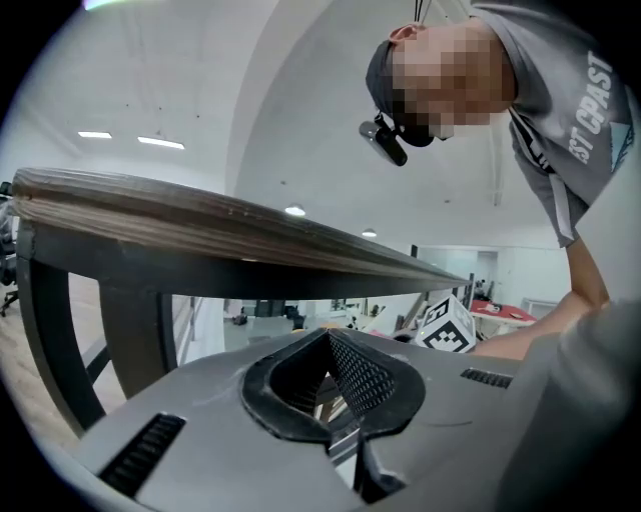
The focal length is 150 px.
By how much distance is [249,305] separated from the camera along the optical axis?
25.713ft

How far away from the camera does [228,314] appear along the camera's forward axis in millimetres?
6722

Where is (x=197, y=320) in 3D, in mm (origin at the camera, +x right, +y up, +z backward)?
(-1451, -761, -1364)

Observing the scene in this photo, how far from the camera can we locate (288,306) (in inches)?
357.58

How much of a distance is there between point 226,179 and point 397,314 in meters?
5.156

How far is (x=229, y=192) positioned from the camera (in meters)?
3.073

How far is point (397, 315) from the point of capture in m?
3.787

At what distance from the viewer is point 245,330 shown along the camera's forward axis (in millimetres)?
6552

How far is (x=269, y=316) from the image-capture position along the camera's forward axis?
8325 millimetres

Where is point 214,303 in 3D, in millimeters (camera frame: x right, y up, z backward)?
(-1718, -773, -2023)

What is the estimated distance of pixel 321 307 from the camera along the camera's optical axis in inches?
402.65

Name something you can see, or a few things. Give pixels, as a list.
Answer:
- handrail (199,228)
- dark post (129,335)
